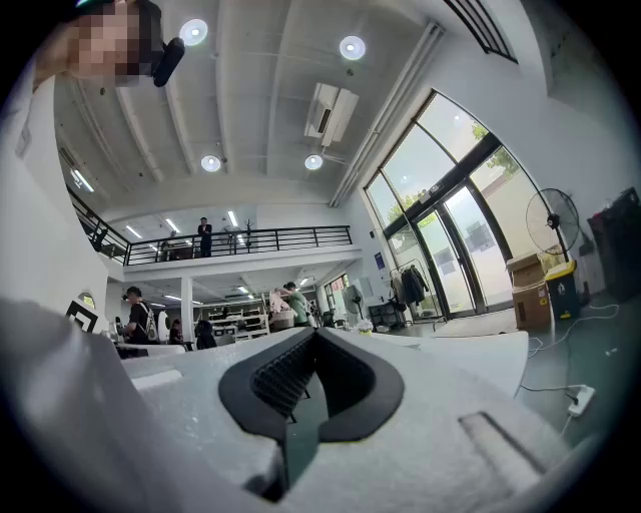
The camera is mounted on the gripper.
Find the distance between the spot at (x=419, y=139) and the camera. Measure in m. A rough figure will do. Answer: 2.68m
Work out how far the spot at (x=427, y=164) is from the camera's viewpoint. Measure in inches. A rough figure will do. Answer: 105in
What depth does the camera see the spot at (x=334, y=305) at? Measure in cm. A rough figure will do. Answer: 738cm
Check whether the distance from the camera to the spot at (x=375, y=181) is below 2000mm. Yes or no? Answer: no
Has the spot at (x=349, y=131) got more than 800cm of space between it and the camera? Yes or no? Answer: no
